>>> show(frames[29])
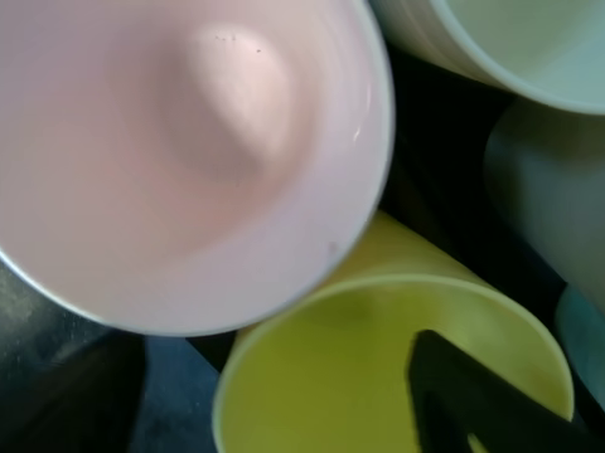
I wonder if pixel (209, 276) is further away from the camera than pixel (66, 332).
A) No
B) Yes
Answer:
A) No
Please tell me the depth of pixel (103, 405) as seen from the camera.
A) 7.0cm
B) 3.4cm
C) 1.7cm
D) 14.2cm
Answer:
A) 7.0cm
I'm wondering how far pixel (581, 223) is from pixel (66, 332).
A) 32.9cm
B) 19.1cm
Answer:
B) 19.1cm
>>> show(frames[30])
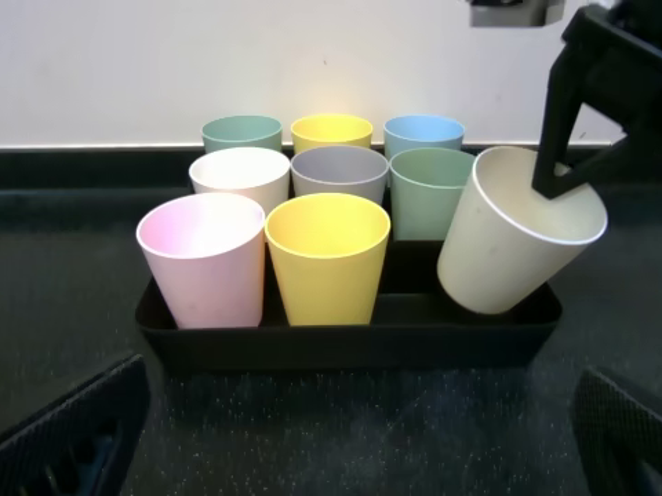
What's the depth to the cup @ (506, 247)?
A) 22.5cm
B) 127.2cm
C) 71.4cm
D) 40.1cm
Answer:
A) 22.5cm
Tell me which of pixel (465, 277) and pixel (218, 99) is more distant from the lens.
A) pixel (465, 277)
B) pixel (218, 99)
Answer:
B) pixel (218, 99)
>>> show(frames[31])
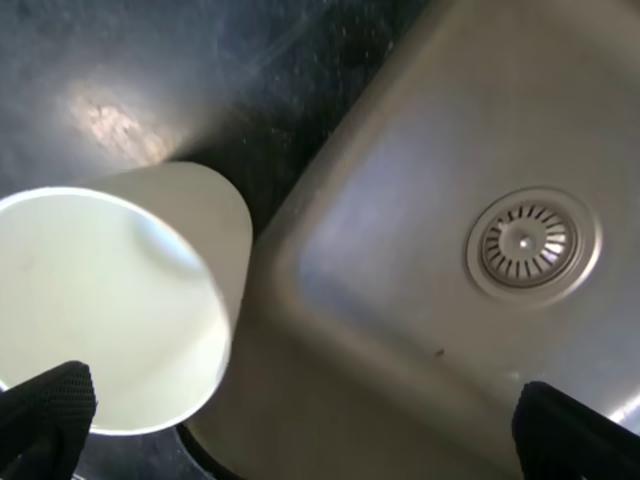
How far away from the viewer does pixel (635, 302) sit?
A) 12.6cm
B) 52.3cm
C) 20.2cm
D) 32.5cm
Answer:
C) 20.2cm
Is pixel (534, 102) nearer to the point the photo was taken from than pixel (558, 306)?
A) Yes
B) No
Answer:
A) Yes
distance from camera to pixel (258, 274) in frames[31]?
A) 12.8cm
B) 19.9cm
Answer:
B) 19.9cm
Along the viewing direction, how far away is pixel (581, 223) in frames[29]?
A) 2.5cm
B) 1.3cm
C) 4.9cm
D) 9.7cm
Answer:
D) 9.7cm
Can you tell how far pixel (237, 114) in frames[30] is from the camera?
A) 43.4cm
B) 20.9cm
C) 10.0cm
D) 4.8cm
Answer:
A) 43.4cm
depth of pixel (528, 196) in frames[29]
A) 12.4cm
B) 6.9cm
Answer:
A) 12.4cm
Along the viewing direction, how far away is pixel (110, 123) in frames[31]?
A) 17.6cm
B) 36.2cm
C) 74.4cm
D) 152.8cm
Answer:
A) 17.6cm
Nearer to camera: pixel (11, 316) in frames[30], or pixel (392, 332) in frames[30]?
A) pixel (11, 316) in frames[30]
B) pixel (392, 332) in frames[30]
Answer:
B) pixel (392, 332) in frames[30]
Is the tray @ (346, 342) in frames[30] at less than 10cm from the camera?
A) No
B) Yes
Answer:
A) No
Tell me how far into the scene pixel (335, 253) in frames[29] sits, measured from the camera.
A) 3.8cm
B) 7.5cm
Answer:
B) 7.5cm
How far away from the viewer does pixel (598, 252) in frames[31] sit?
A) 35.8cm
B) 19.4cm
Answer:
B) 19.4cm
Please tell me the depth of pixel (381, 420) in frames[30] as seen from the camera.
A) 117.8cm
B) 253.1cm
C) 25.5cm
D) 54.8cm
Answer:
C) 25.5cm
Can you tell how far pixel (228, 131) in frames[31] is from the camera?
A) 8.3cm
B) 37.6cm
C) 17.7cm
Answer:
C) 17.7cm
